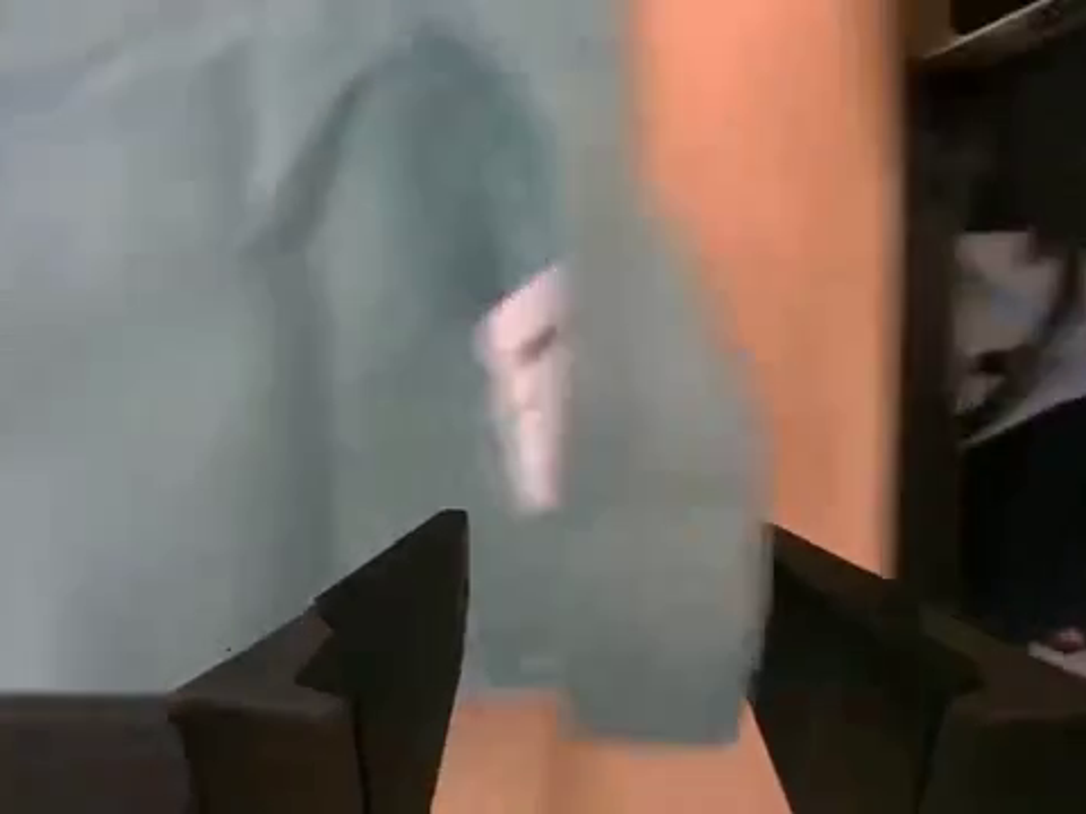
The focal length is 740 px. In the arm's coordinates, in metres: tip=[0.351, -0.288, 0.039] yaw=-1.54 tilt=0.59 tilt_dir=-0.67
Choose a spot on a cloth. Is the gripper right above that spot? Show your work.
Cloth: pixel (182, 215)
Where the gripper would land: (521, 531)
Error right in the image ~ -0.058 m
Error up in the image ~ 0.052 m
Image right, in the arm's axes = (cos(yaw), sin(yaw)) = (cos(-1.54), sin(-1.54)) = (0.031, -1.000)
Image up, in the arm's axes = (-sin(yaw), cos(yaw)) = (1.000, 0.031)
Move = error right * image right + error up * image up = -0.058 * (0.031, -1.000) + 0.052 * (1.000, 0.031) = (0.050, 0.060) m
New position = tip + move = (0.351, -0.288) + (0.050, 0.060) = (0.401, -0.228) m
Length of the move = sqrt(0.050**2 + 0.060**2) = 0.078 m
Lined up (within 0.02 m)? 0.078 >= 0.02, so no
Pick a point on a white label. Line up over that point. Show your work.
White label: pixel (523, 349)
Where the gripper would land: (521, 531)
Error right in the image ~ 0.001 m
Error up in the image ~ 0.034 m
Image right, in the arm's axes = (cos(yaw), sin(yaw)) = (cos(-1.54), sin(-1.54)) = (0.031, -1.000)
Image up, in the arm's axes = (-sin(yaw), cos(yaw)) = (1.000, 0.031)
Move = error right * image right + error up * image up = 0.001 * (0.031, -1.000) + 0.034 * (1.000, 0.031) = (0.034, 0.000) m
New position = tip + move = (0.351, -0.288) + (0.034, 0.000) = (0.385, -0.288) m
Length of the move = sqrt(0.034**2 + 0.000**2) = 0.034 m
Already lined up (within 0.02 m)? 0.034 >= 0.02, so no
